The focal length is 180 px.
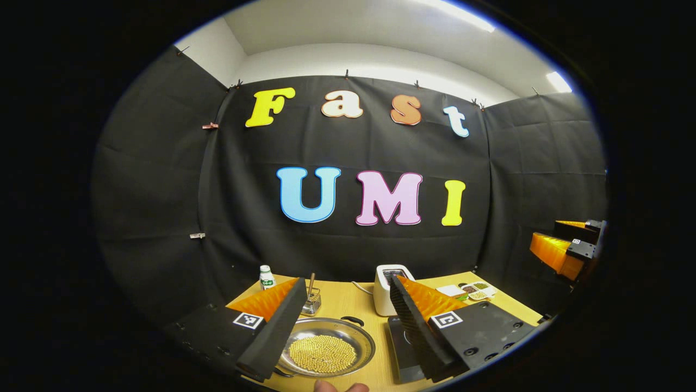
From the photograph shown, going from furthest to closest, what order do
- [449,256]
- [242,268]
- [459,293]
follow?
1. [449,256]
2. [242,268]
3. [459,293]

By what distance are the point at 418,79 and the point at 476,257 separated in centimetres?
151.6

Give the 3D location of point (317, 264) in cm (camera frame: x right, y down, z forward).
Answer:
(-19.4, 41.0, 91.9)

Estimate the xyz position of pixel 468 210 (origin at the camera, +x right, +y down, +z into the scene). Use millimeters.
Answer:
(745, 79, 943)

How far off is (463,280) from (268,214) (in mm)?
1109

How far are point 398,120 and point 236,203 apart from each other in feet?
3.585

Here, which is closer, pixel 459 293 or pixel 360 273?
pixel 459 293

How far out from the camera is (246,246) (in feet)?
2.833

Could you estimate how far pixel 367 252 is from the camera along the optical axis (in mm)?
930

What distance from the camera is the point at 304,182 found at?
0.896 m

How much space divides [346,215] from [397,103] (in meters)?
0.831

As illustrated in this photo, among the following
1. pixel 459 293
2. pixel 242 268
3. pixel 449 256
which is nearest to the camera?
pixel 459 293

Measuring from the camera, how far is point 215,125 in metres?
0.815

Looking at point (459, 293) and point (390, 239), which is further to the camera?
point (390, 239)

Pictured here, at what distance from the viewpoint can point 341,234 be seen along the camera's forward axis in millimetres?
919

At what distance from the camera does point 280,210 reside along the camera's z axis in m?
0.893

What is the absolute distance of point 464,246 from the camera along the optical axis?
0.953m

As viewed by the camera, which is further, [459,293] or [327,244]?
[327,244]

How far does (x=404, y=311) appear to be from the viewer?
84mm

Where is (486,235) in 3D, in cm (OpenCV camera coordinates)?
(94.8, 28.3, 94.3)

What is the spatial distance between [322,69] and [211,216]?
131.4cm

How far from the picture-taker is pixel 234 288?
2.506 feet

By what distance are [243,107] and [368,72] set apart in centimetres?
88.3
